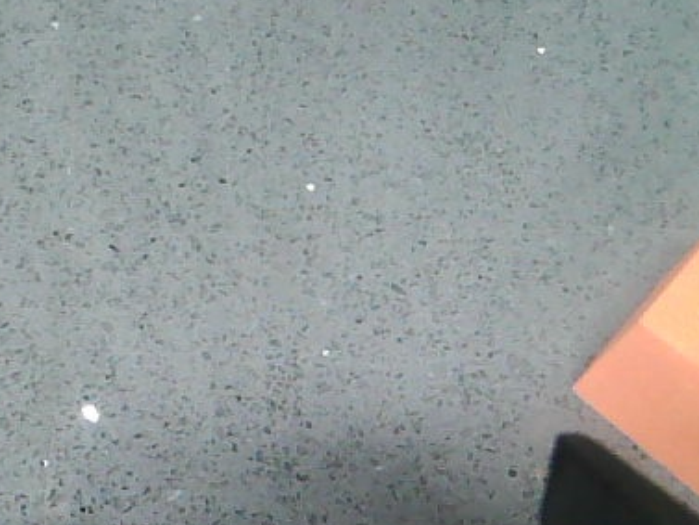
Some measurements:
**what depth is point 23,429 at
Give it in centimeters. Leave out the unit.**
29.7

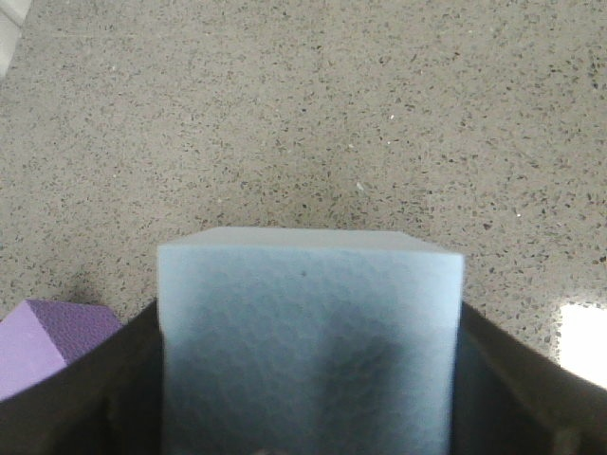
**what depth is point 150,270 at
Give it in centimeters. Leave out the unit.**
27.0

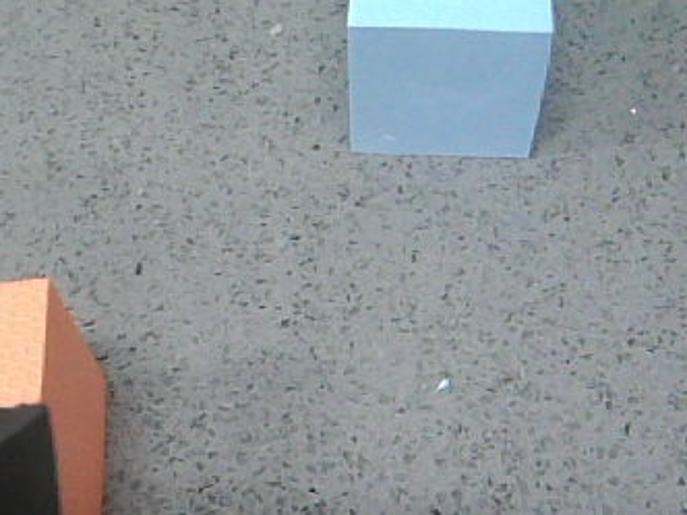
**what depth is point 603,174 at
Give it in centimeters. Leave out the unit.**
32.7

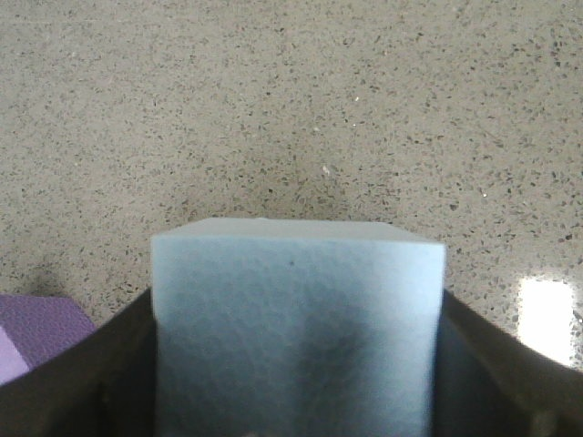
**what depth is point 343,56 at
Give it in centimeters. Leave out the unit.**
25.4

